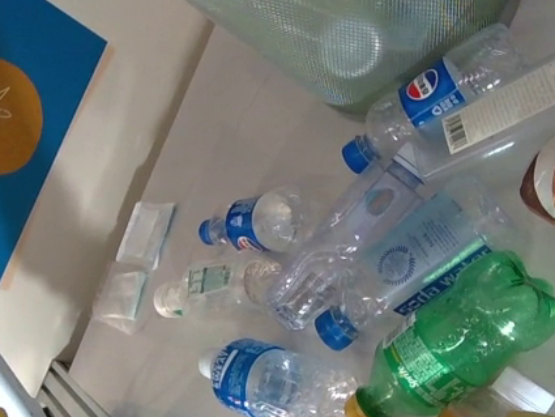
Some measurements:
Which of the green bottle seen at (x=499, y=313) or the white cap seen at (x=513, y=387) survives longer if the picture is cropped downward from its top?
the white cap
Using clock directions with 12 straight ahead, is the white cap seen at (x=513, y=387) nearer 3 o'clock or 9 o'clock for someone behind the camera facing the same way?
3 o'clock
